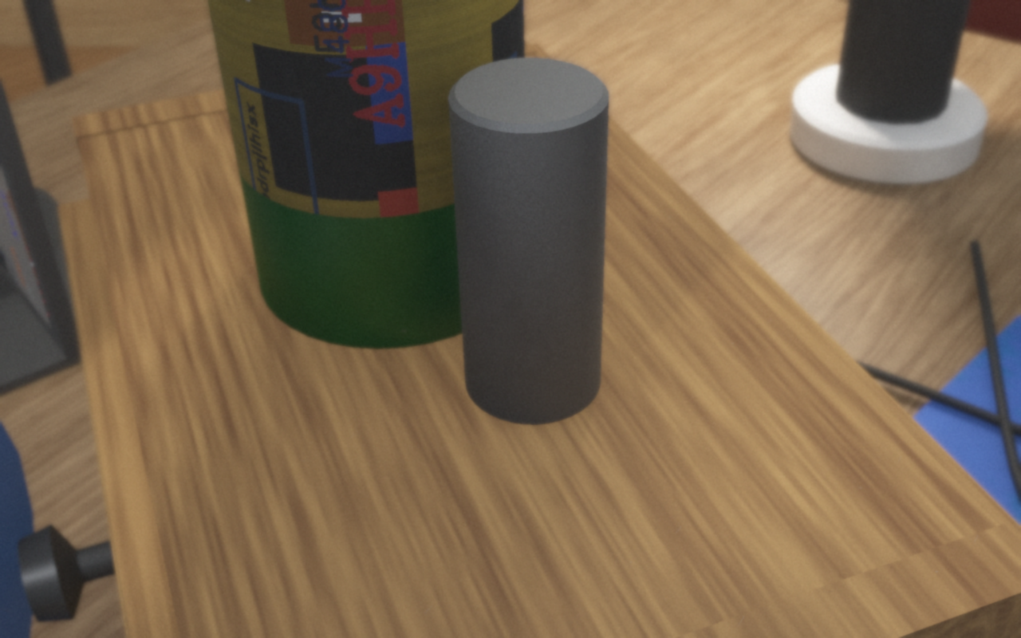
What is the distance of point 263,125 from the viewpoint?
10.91 inches

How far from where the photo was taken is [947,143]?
83.4 centimetres

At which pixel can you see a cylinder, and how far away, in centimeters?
(530,234), 24.9 centimeters

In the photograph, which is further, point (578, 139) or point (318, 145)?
point (318, 145)

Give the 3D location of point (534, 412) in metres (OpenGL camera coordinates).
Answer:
(0.006, -0.022, -0.278)

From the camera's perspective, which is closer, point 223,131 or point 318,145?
point 318,145

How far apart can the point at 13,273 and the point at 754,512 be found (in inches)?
16.55

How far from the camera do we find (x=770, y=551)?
249mm

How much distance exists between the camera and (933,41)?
814mm

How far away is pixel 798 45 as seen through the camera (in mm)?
1047

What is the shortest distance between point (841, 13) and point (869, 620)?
0.961m

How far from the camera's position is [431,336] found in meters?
0.307

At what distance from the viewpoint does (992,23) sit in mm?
2774

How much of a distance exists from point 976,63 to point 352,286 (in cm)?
86.2

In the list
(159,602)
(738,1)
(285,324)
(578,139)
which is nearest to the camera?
(578,139)

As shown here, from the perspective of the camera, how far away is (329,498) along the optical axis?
0.265m

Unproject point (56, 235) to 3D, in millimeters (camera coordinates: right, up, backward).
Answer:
(-308, 57, -805)

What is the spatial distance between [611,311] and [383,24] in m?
0.103
